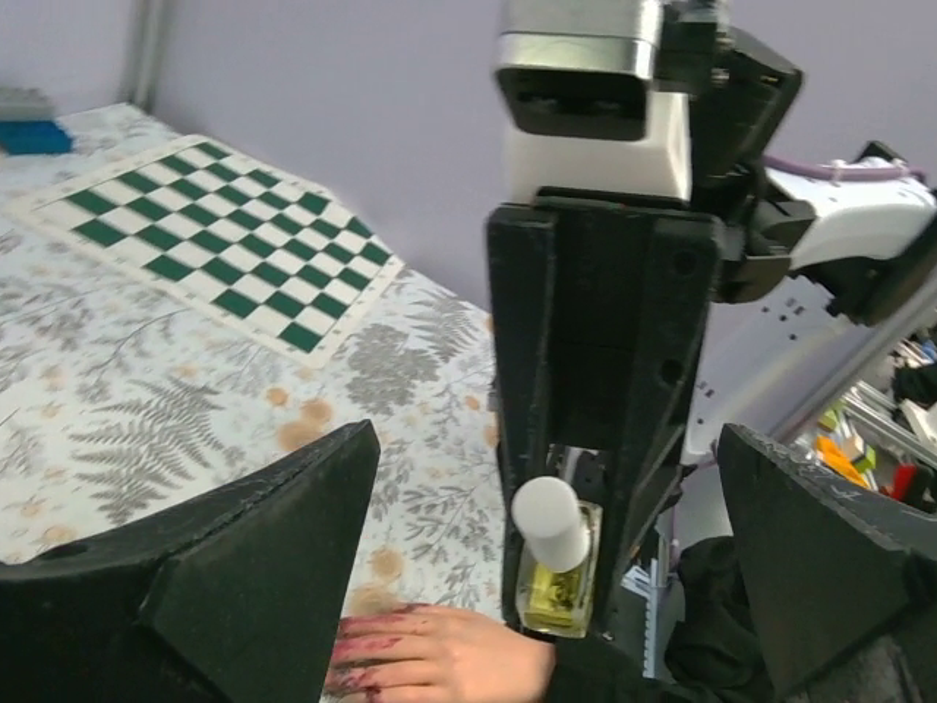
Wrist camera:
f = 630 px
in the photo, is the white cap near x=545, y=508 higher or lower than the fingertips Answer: In the photo, the white cap near x=545, y=508 appears lower than the fingertips.
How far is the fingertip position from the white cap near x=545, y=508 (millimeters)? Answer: Close to 18mm.
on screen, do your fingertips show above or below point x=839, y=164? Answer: The fingertips appear below point x=839, y=164 in the photo.
